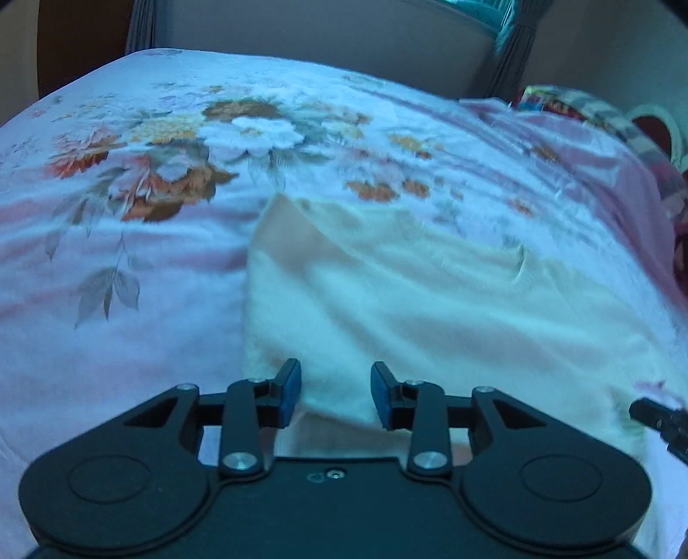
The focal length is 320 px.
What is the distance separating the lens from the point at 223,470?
5.4cm

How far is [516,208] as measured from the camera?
16.93 inches

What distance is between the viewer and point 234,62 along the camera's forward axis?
71.4cm

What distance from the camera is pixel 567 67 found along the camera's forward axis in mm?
1261

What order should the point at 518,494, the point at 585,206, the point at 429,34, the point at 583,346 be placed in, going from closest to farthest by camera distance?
the point at 518,494
the point at 583,346
the point at 585,206
the point at 429,34

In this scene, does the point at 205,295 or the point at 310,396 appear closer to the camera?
the point at 310,396

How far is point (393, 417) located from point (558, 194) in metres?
0.698

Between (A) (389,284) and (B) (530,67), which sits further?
(B) (530,67)

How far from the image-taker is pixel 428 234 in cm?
29.8

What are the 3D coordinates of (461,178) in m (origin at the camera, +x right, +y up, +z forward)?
(0.175, 0.151, 0.443)

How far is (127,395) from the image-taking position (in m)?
0.140

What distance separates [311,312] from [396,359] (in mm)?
61

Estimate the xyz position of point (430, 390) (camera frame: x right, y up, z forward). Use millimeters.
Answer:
(28, -35, 96)

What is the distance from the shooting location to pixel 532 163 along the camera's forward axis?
672 mm

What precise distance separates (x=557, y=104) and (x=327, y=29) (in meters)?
1.157

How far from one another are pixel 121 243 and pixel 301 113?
36.1 centimetres

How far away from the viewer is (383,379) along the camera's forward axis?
11.9 cm

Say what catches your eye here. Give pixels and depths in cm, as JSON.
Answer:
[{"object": "cream garment", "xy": [431, 301], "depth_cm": 23.2}, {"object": "bed", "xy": [128, 266], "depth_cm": 19.6}]
